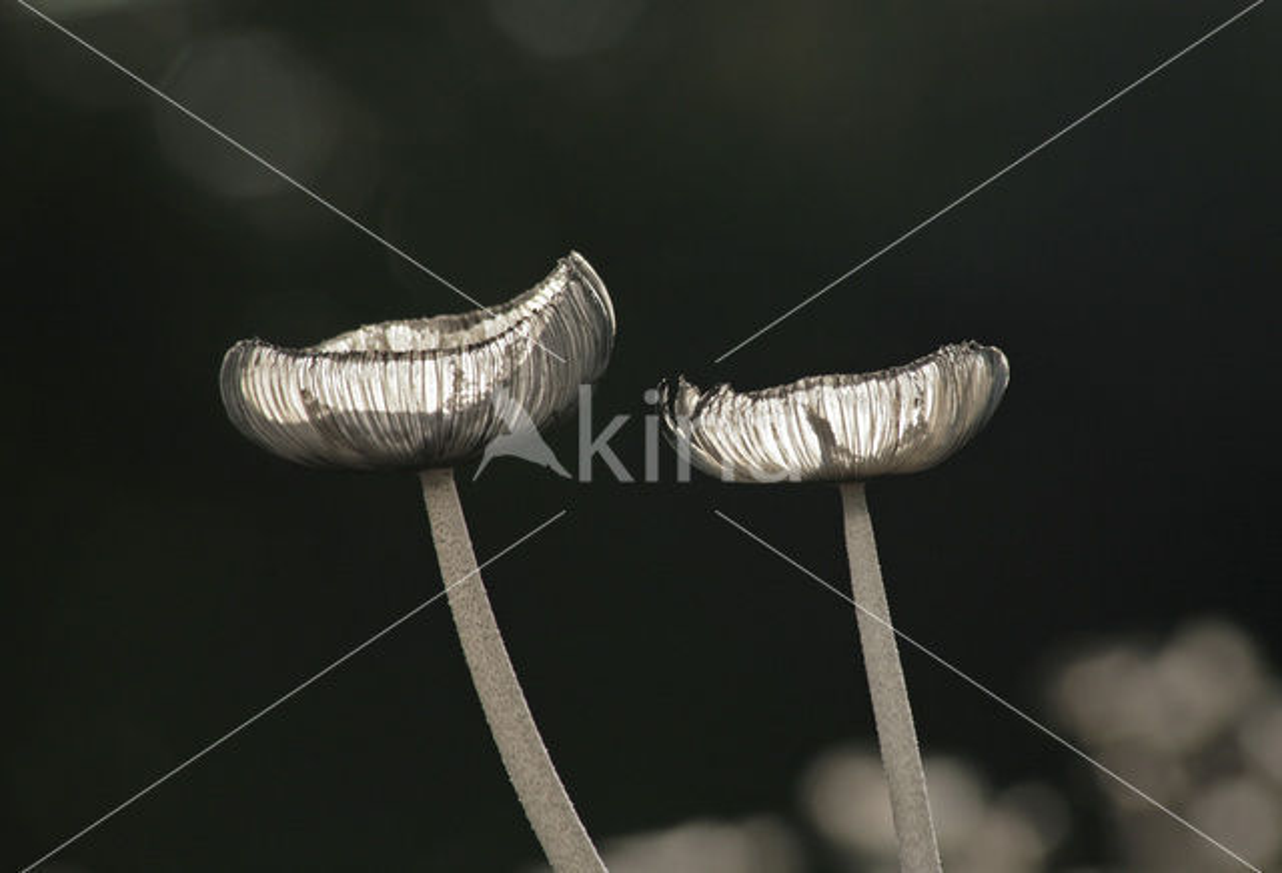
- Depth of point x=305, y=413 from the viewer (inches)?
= 6.5
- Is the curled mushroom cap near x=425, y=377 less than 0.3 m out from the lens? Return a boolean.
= True
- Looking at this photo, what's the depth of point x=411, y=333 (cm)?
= 19.0
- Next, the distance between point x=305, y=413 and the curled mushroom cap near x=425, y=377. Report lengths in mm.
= 8
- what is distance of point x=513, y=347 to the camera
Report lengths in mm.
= 165
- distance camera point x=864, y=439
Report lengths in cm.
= 17.2
